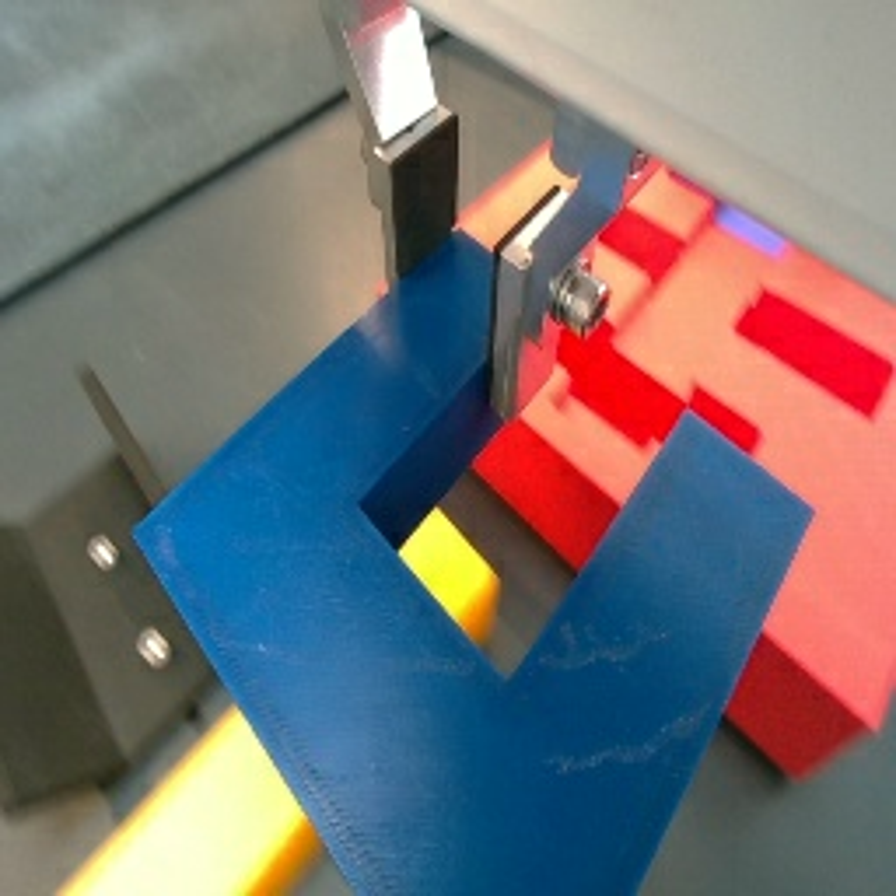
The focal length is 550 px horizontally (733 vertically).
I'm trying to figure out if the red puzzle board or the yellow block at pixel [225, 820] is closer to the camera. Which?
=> The yellow block.
